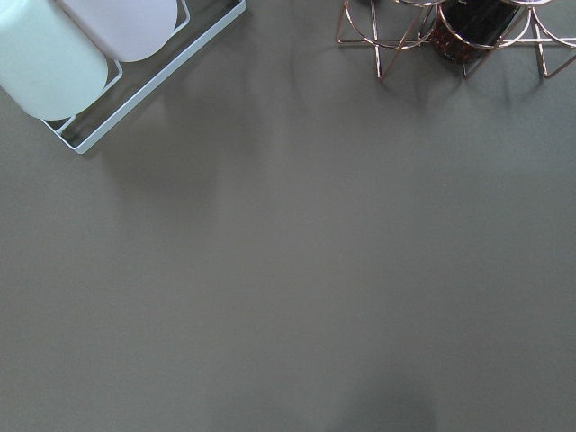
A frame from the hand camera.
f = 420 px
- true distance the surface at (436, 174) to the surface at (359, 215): 0.088m.
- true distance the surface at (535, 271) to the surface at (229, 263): 0.293m.
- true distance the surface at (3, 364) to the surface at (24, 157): 0.188m.
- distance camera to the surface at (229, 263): 0.390m.
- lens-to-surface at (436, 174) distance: 0.414m.
